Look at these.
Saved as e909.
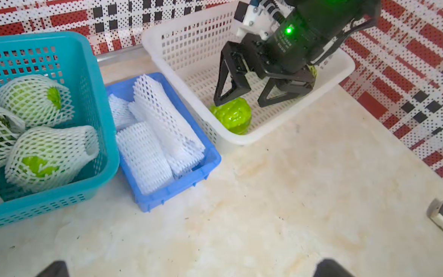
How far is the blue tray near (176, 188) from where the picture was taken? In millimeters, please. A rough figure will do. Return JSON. {"value_mm": 340}
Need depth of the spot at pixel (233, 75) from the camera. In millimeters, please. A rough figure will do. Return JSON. {"value_mm": 324}
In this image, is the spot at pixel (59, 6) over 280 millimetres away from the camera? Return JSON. {"value": true}
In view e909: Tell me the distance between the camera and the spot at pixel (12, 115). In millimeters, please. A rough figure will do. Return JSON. {"value_mm": 320}
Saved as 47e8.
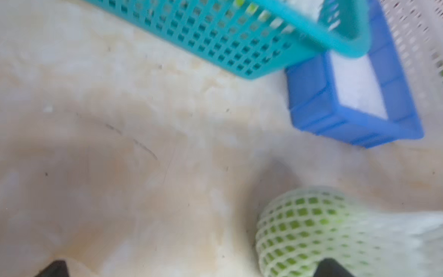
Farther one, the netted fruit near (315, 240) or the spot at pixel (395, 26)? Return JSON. {"value": "spot at pixel (395, 26)"}
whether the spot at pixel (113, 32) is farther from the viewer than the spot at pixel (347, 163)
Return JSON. {"value": false}
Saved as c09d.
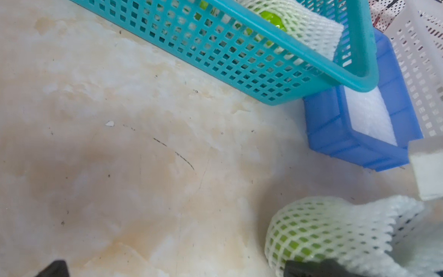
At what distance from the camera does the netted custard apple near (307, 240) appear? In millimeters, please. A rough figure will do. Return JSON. {"value_mm": 200}
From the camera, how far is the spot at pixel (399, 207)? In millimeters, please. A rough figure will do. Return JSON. {"value_mm": 193}
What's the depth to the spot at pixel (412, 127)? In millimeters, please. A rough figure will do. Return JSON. {"value_mm": 351}
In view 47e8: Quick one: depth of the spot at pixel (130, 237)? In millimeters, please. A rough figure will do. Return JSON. {"value_mm": 173}
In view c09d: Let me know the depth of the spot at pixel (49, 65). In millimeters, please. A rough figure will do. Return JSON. {"value_mm": 208}
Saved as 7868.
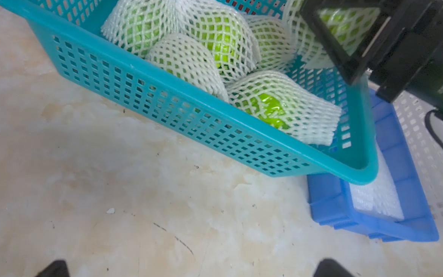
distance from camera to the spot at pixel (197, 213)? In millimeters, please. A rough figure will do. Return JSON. {"value_mm": 262}
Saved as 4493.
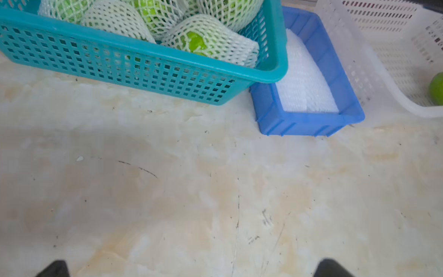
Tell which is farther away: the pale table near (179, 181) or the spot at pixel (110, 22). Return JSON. {"value": "pale table near (179, 181)"}
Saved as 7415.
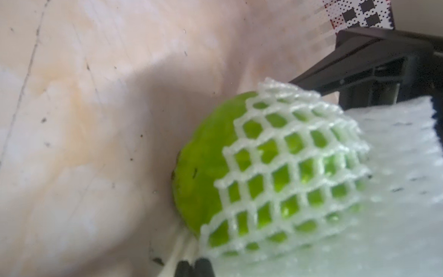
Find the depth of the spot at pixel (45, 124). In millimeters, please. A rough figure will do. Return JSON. {"value_mm": 81}
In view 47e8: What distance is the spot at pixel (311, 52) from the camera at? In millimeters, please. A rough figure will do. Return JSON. {"value_mm": 216}
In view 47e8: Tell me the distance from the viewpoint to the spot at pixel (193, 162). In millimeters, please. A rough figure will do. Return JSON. {"value_mm": 216}
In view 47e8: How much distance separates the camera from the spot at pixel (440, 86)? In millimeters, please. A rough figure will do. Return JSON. {"value_mm": 298}
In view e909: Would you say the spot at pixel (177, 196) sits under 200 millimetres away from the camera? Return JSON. {"value": false}
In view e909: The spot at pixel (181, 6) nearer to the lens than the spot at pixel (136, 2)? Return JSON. {"value": false}
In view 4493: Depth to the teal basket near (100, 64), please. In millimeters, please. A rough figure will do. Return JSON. {"value_mm": 269}
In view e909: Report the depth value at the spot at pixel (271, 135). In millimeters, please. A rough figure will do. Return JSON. {"value_mm": 510}
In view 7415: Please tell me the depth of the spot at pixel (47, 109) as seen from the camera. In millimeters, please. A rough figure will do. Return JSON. {"value_mm": 83}
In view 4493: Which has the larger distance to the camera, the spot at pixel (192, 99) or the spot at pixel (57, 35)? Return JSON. {"value": "spot at pixel (192, 99)"}
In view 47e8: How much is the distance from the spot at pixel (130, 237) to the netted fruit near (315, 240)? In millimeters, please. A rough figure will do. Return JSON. {"value_mm": 122}
